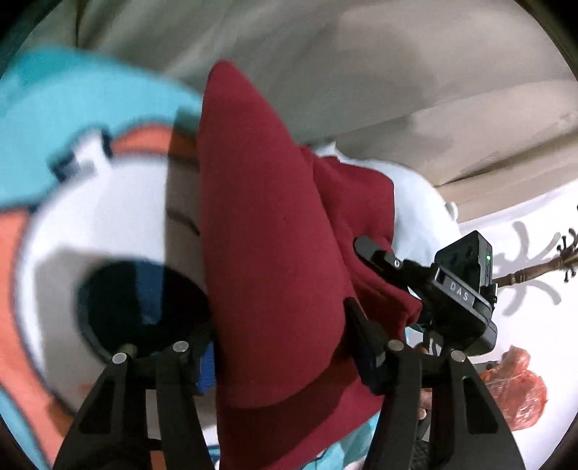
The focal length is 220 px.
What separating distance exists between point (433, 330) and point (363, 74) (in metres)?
0.297

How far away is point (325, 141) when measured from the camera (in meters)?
0.367

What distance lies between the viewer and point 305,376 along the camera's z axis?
0.086 meters

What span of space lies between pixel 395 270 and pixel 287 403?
139 mm

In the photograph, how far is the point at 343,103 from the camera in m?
0.258

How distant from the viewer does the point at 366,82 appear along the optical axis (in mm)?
215

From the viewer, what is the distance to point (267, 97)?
0.253m

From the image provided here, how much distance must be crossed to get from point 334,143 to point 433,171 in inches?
9.29

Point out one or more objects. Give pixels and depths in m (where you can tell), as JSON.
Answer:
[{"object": "dark red garment", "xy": [267, 253], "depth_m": 0.095}, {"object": "orange-red plastic bag", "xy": [517, 390]}, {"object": "teal cartoon blanket", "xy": [90, 203]}]

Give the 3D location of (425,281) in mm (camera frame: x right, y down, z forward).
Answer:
(107, 30, 149)

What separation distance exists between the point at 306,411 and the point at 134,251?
0.466 feet

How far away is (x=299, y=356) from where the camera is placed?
8.6cm

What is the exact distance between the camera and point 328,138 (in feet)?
1.178

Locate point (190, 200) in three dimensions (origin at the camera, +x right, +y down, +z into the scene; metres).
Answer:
(-0.079, -0.034, 0.166)

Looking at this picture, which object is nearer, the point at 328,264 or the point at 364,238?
the point at 328,264

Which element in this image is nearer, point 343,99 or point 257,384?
point 257,384

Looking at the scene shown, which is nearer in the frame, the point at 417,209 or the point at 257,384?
the point at 257,384

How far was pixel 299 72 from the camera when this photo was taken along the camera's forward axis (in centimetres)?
21.2
